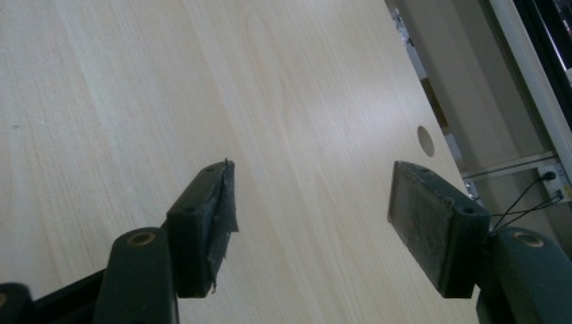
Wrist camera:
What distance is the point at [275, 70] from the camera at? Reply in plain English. Roughly 26.2 cm from the viewpoint.
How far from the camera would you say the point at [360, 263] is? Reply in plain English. I'd estimate 26.9 cm.
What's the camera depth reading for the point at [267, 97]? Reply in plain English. The depth is 24.6 cm.
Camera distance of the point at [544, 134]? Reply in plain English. Roughly 125.3 cm.
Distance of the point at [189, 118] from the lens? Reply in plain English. That's 19.1 cm.
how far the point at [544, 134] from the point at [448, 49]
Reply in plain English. Around 55.0 cm, point to point.
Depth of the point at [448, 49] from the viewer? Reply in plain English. It's 136.7 cm away.
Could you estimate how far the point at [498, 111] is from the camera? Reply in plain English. It's about 132.1 cm away.
